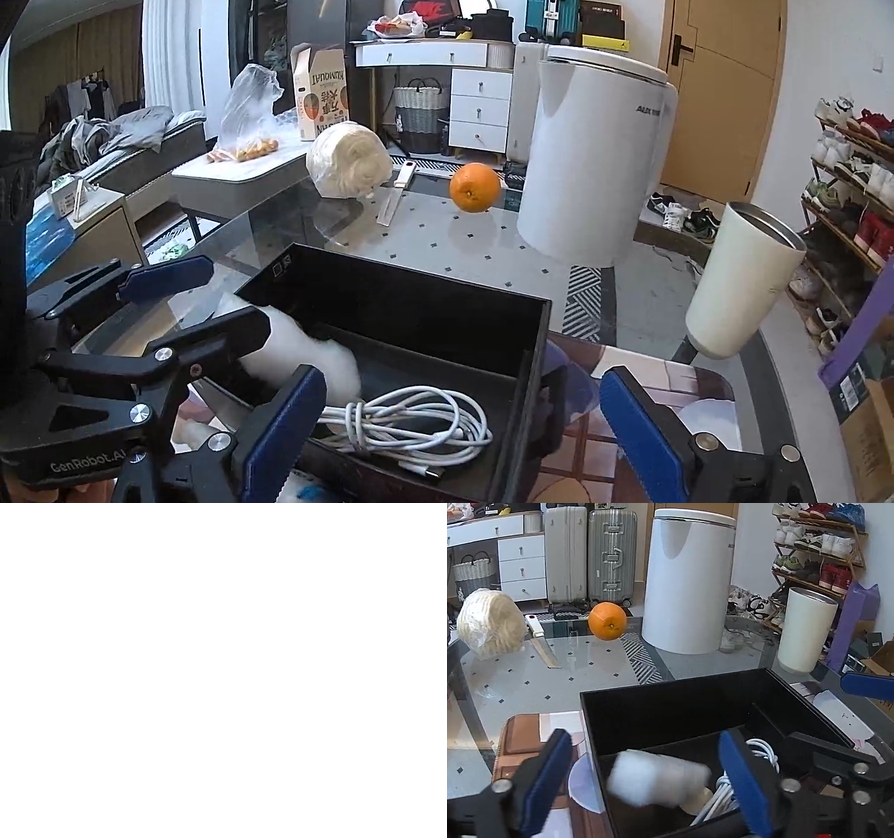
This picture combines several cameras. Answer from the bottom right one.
Between the pale tumbler near 804,629 and the brown mat near 528,743, which is nearer the lens?
Answer: The brown mat.
The orange near 606,621 width? Answer in millimeters.
Answer: Roughly 63 mm.
Tell me the distance between the orange near 606,621 and the knife near 543,646. Answer in millimeters.
Answer: Roughly 112 mm.
